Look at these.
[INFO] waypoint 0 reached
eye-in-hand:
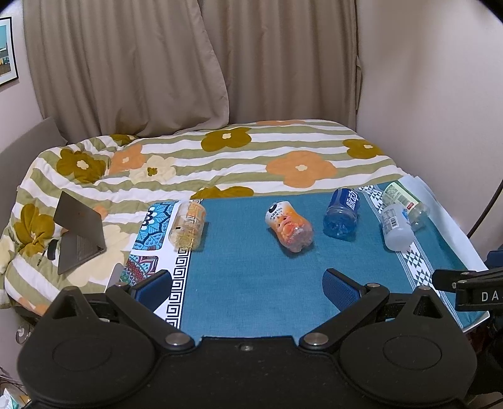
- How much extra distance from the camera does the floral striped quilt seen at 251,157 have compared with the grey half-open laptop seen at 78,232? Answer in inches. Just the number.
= 15.9
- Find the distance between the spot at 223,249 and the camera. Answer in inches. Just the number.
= 16.9
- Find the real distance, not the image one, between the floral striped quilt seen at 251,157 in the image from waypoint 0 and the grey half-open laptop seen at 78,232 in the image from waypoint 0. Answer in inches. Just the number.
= 30.3
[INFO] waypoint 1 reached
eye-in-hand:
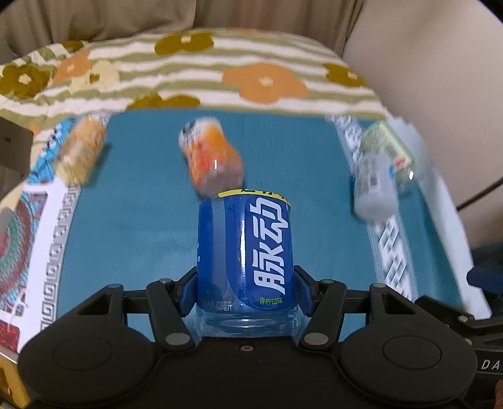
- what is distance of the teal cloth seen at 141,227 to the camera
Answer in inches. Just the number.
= 9.9
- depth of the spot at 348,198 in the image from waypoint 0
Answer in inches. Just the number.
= 16.4
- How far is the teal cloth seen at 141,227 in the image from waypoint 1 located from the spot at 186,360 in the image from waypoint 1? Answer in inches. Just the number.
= 8.9
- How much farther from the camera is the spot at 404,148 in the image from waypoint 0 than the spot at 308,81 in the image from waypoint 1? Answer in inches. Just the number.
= 10.0
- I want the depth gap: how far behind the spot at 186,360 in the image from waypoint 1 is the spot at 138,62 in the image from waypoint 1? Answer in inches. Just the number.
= 26.2
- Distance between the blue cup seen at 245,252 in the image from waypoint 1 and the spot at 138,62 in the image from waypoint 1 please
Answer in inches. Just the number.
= 38.8
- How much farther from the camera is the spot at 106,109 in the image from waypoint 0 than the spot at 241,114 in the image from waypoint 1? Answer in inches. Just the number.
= 35.1
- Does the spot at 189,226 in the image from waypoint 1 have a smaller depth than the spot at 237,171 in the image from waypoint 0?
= Yes
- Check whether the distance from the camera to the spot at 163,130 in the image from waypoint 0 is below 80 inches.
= Yes
